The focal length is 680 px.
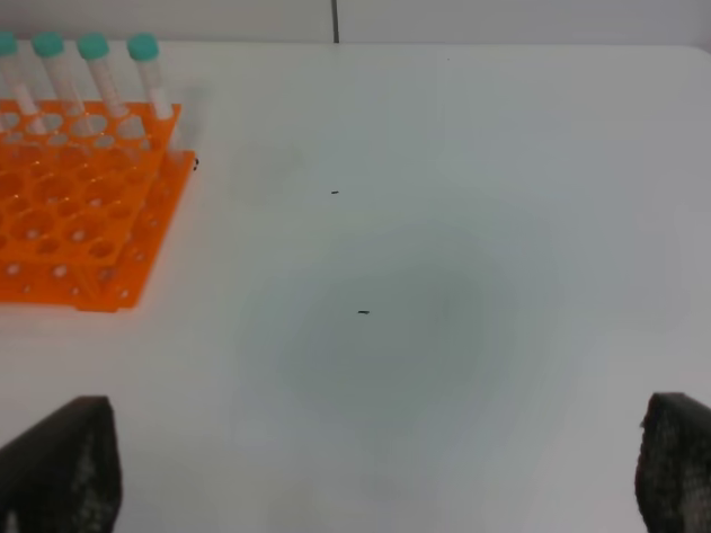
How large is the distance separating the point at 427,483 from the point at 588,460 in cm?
9.4

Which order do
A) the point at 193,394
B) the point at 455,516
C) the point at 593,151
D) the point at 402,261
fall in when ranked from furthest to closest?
the point at 593,151 → the point at 402,261 → the point at 193,394 → the point at 455,516

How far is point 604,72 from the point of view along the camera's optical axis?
0.659 m

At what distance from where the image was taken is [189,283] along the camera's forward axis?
1.628ft

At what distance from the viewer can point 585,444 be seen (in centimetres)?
40.5

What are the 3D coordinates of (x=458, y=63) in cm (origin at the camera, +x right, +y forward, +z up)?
(10.1, 67.7, 19.9)

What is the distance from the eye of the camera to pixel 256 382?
0.438 metres

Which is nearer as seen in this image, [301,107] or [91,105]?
[91,105]

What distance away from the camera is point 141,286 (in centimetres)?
49.0

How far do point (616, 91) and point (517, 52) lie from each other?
0.107m

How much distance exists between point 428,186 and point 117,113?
0.248 meters

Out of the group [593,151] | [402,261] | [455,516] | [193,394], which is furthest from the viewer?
[593,151]

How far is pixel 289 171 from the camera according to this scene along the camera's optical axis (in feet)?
1.886

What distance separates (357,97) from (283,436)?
351mm

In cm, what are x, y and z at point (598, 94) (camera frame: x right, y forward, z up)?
(22.4, 63.6, 15.9)

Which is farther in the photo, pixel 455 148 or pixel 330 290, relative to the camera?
pixel 455 148

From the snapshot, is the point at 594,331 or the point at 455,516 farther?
the point at 594,331

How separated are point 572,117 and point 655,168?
0.287ft

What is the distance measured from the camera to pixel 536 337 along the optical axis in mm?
456

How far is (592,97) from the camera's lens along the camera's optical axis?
63.3 centimetres

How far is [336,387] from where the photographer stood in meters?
0.435

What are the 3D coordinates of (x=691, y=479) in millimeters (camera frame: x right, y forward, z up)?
(49, 102, -31)

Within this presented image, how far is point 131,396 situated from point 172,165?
0.200 meters
